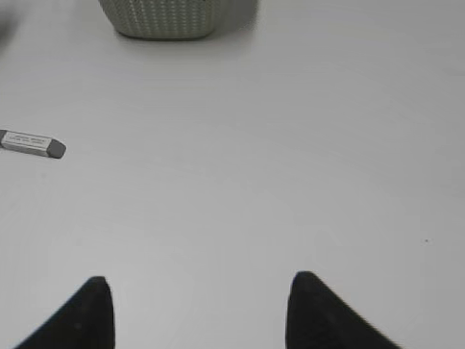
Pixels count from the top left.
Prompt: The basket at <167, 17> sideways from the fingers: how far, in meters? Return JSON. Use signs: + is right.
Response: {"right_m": -0.027}

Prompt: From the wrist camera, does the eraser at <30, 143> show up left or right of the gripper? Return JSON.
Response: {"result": "left"}

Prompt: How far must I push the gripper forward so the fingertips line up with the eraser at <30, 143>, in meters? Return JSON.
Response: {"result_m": 0.332}

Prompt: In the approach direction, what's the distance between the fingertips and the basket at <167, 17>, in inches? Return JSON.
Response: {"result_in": 16.7}

